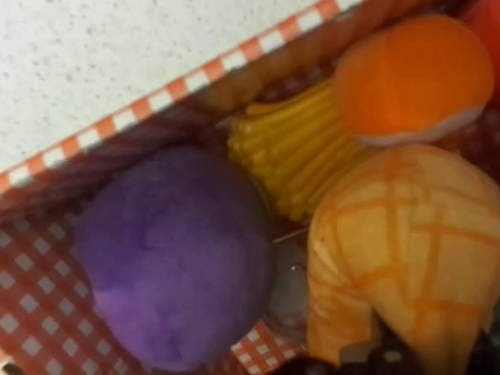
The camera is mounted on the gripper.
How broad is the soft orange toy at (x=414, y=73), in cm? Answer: 5 cm.
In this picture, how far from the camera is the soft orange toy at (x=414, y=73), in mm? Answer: 161 mm.
